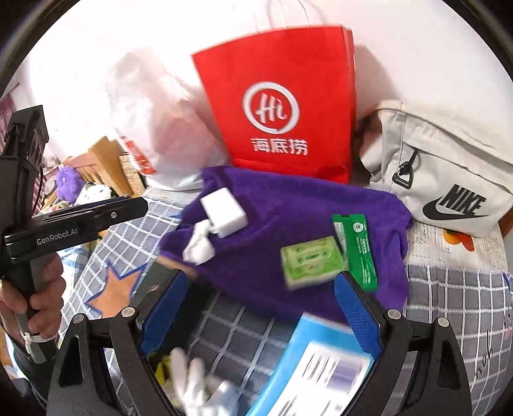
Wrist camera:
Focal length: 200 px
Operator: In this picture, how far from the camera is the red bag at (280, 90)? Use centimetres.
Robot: 22.3 cm or so.
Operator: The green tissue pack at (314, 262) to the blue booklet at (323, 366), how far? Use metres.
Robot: ~0.126 m
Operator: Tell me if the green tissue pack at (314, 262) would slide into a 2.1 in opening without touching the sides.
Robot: no
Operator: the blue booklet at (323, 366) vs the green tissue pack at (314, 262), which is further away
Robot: The more distant is the green tissue pack.
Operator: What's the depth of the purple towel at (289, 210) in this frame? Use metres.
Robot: That's 0.322 m.
